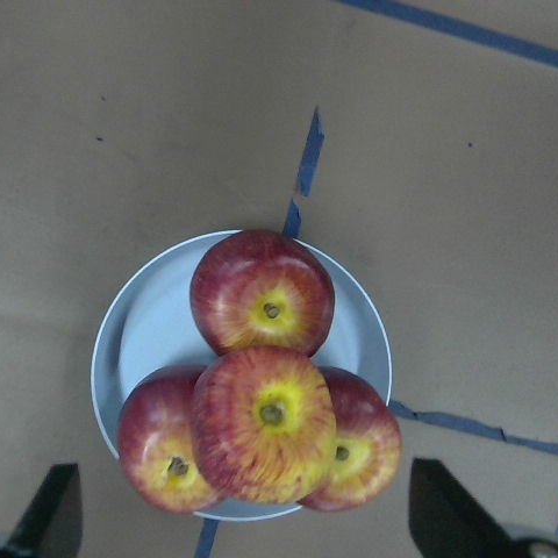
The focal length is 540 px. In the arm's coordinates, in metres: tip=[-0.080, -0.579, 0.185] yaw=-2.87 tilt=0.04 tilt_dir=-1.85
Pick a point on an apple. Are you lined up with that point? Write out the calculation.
Apple: pixel (260, 290)
Going straight down, the gripper lands at: (229, 411)
Error right in the picture ≈ 0.019 m
Error up in the picture ≈ 0.046 m
Picture right, in the arm's axes = (cos(yaw), sin(yaw)) = (cos(-2.87), sin(-2.87)) = (-0.963, -0.268)
Picture up, in the arm's axes = (-sin(yaw), cos(yaw)) = (0.268, -0.963)
Move = error right * picture right + error up * picture up = 0.019 * (-0.963, -0.268) + 0.046 * (0.268, -0.963) = (-0.006, -0.049) m
Target = tip + move = (-0.080, -0.579) + (-0.006, -0.049) = (-0.086, -0.628) m
Distance to move = sqrt((-0.006)^2 + (-0.049)^2) = 0.049 m
Lined up (within 0.02 m)? 0.049 >= 0.02, so no
